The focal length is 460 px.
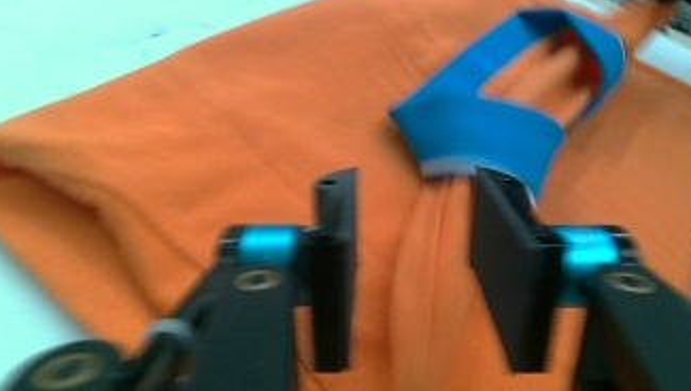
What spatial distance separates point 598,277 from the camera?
72 mm

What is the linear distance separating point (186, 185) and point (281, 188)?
0.037 meters

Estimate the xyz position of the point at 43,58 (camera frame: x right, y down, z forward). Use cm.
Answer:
(-14.5, -6.6, 23.2)

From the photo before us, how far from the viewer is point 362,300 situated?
166 millimetres

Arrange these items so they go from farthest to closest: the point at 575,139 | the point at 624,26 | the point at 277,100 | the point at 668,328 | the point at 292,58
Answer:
the point at 624,26, the point at 575,139, the point at 292,58, the point at 277,100, the point at 668,328

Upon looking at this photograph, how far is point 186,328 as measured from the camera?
68mm

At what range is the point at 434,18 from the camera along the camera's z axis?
0.300 metres

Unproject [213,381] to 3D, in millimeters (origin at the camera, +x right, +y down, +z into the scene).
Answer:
(-15, 22, 54)

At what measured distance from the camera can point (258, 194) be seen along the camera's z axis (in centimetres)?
19.0

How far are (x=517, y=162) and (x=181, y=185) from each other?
14.1 centimetres

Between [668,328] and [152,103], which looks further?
[152,103]

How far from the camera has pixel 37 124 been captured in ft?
0.596

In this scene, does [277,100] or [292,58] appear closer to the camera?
[277,100]

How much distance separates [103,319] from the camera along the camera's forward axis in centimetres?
14.5

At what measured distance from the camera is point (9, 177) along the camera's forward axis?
0.175 m

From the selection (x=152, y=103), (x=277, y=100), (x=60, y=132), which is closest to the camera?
(x=60, y=132)

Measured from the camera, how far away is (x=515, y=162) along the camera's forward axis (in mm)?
202

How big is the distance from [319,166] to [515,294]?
5.29 inches

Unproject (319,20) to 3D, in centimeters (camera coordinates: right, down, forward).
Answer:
(-1.4, -10.2, 27.1)

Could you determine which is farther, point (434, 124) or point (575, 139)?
point (575, 139)

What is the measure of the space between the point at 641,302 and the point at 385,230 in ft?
0.423

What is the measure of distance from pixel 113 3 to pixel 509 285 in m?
0.288

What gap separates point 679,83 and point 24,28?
1.527 ft
